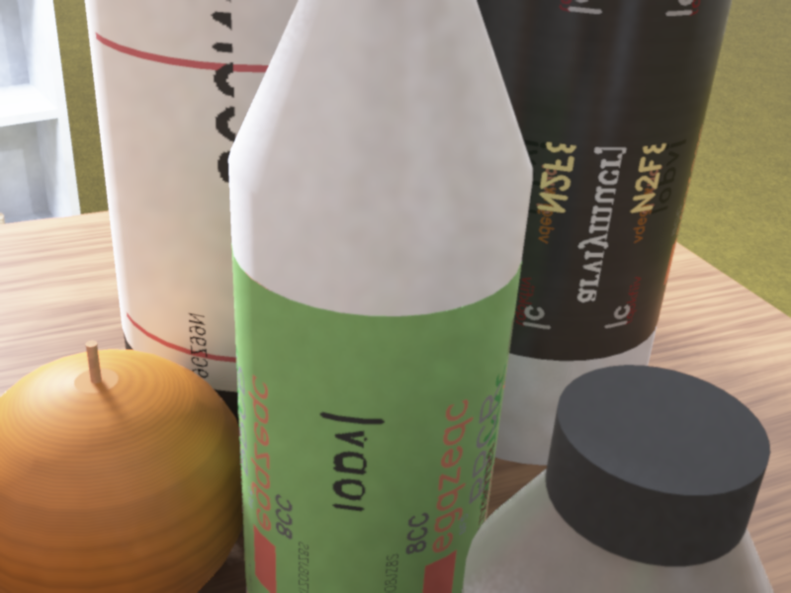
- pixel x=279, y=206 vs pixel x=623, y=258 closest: Pixel x=279, y=206
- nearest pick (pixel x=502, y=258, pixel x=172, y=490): Pixel x=502, y=258
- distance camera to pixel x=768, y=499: 28.4 cm
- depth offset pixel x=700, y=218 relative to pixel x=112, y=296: 166.5 cm
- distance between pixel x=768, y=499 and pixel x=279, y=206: 20.1 cm
